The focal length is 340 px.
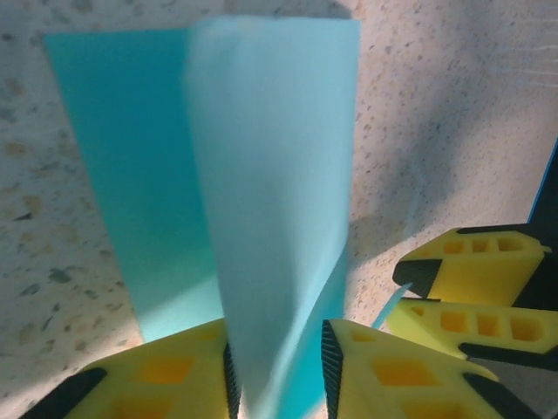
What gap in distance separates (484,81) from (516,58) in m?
0.056

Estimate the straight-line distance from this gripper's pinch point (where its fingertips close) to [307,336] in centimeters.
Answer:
7.3

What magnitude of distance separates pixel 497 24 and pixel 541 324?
17.8cm

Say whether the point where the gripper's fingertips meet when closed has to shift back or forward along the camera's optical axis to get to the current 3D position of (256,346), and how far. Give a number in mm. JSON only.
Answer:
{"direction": "forward", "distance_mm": 38}

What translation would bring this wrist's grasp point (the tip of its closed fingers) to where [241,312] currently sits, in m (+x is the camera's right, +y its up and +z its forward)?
(-0.015, -0.003, 0.029)

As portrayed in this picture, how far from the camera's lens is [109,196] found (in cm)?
8.0

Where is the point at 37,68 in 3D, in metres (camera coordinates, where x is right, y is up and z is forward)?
(-0.046, 0.027, 0.064)

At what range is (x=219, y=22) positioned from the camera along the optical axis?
0.279 feet

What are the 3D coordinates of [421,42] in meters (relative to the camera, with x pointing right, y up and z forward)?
(0.065, 0.075, 0.152)

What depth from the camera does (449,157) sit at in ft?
0.706

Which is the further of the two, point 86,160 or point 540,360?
point 540,360

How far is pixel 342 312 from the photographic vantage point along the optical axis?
0.178 meters

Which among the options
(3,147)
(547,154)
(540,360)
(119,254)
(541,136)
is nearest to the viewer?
(3,147)

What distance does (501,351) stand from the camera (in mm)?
117

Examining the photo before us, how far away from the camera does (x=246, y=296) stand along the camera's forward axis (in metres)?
0.121

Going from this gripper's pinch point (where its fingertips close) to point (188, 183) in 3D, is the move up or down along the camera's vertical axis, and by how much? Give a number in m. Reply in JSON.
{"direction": "up", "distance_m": 0.041}

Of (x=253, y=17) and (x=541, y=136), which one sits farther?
(x=541, y=136)

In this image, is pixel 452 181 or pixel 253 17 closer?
pixel 253 17

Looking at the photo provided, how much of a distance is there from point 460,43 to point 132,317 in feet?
0.654

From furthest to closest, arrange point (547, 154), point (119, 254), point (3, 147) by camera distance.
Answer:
point (547, 154) → point (119, 254) → point (3, 147)

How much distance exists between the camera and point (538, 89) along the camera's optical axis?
1.025 feet

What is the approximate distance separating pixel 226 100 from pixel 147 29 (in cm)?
2.6

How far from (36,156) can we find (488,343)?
0.485 ft

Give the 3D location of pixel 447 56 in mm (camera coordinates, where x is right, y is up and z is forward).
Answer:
(87, 78, 173)

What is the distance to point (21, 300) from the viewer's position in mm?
74

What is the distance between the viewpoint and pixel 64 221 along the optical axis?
0.246 ft

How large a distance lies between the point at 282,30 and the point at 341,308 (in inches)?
5.27
